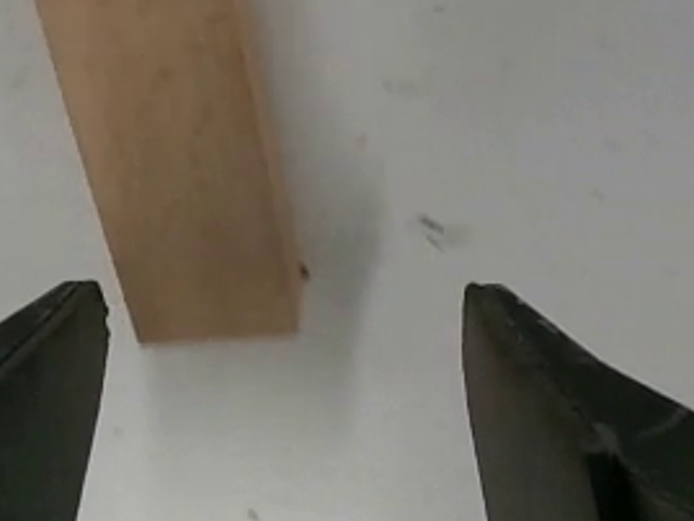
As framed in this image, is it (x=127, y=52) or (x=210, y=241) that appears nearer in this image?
(x=127, y=52)

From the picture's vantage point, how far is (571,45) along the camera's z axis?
16.2cm

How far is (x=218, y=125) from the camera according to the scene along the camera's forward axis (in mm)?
157

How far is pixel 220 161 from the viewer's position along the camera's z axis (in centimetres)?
16.1

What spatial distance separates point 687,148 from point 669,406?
8.8 centimetres

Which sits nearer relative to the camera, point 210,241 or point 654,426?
point 654,426

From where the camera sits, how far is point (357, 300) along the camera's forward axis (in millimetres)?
195

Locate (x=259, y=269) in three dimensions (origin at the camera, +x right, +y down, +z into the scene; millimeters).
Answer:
(-15, 1, 174)

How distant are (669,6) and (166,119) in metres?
0.081

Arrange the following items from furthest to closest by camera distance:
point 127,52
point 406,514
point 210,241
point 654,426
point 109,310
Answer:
1. point 406,514
2. point 109,310
3. point 210,241
4. point 127,52
5. point 654,426

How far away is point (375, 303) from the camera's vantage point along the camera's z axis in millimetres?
195

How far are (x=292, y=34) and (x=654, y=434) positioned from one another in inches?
3.79

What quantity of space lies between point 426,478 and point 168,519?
0.060 metres

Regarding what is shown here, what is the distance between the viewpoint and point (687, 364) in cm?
20.3

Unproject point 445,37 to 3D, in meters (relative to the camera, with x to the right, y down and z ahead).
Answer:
(0.016, -0.036, 0.162)

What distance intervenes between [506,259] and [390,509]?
0.073m

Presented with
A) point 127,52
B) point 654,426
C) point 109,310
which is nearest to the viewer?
point 654,426

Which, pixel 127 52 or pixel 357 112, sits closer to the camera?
pixel 127 52

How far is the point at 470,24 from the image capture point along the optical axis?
161 mm

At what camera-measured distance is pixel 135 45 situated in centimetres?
14.8

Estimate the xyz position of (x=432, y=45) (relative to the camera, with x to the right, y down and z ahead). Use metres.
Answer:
(0.014, -0.035, 0.163)

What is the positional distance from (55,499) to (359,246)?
81 mm

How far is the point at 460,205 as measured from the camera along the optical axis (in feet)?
0.596
